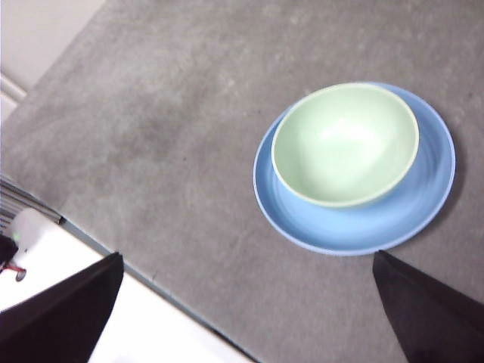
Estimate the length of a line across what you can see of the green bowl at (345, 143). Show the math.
True span ~ 13.8 cm
Edge pixels: (272, 145), (417, 145)
Span in the image = 417 - 272 = 145 px
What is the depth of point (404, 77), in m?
0.405
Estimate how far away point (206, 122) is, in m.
0.496
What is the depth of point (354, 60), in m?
0.445
